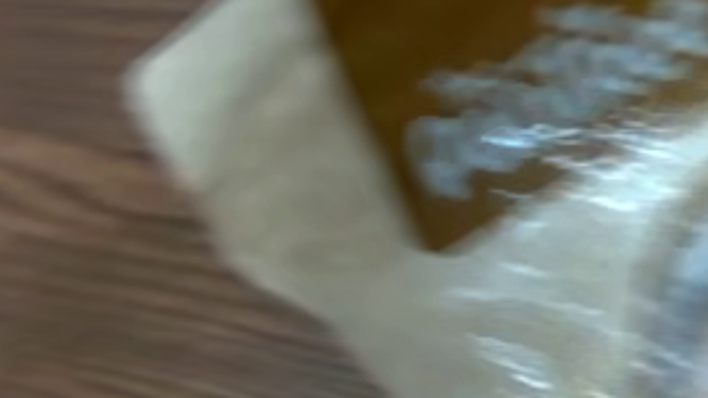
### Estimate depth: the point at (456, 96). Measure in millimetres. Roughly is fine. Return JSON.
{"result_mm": 167}

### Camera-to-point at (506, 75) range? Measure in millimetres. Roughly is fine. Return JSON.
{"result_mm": 164}

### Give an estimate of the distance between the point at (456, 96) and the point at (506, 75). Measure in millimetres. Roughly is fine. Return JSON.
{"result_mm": 10}

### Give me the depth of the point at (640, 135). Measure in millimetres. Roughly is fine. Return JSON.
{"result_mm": 158}

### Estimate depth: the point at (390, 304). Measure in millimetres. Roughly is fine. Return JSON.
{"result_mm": 185}

